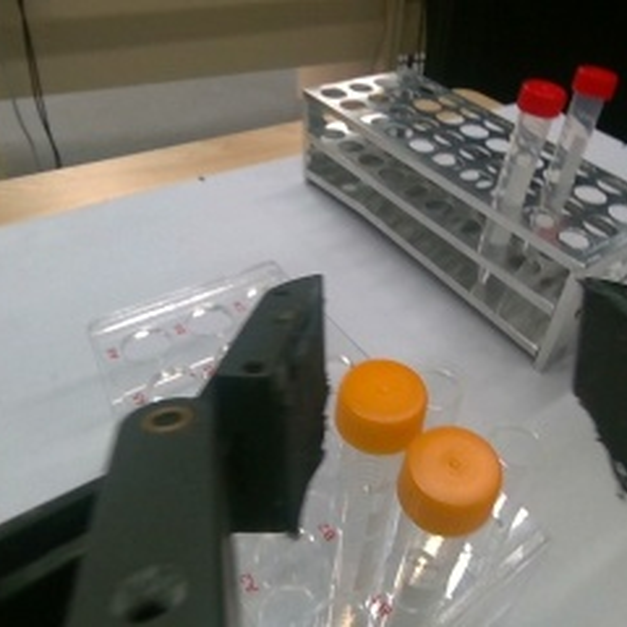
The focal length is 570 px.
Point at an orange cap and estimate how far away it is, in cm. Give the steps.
Location: (450, 476)
Edge pixels: (449, 427), (449, 534)
Span in pixels = 534 − 427 = 107 px
Physical span ≈ 2.2 cm
Distance from the camera = focal length × physical span ÷ span in pixels = 570 × 2.2 ÷ 107 = 11.7 cm
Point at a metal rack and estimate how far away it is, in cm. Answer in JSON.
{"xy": [408, 144], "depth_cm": 34.6}
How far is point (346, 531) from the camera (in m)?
0.157
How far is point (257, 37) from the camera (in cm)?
155.3
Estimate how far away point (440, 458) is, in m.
0.117
